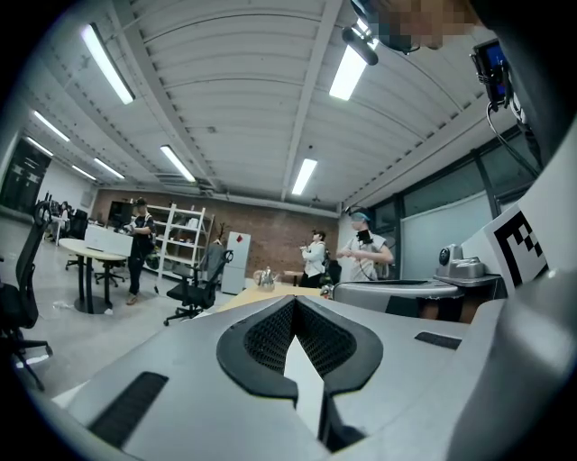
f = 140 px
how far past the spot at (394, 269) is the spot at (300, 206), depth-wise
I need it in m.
1.64 m
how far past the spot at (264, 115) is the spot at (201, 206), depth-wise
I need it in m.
2.14 m
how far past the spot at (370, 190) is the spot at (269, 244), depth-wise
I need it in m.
1.15 m
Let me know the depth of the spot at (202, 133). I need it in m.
1.78 m
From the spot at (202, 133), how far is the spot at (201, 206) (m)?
2.41 m
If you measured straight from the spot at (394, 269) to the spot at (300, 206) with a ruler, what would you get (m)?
2.73 m
